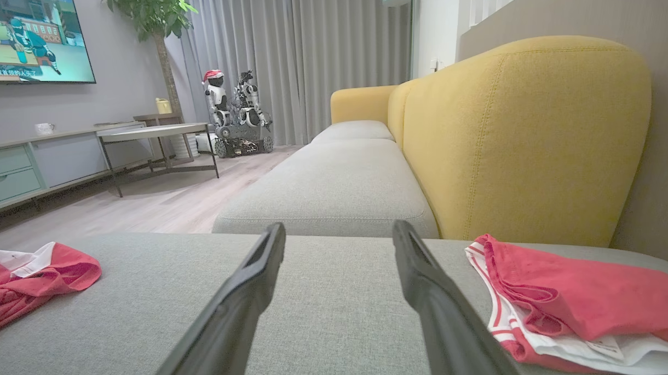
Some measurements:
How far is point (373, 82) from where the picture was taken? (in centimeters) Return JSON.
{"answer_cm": 351.4}
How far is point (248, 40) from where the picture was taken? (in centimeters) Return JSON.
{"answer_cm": 356.8}
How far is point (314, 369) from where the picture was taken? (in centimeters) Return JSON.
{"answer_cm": 20.6}
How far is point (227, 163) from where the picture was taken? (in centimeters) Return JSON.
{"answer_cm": 291.4}
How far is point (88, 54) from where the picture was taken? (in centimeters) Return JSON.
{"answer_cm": 236.4}
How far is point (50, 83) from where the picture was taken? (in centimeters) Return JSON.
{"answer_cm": 206.7}
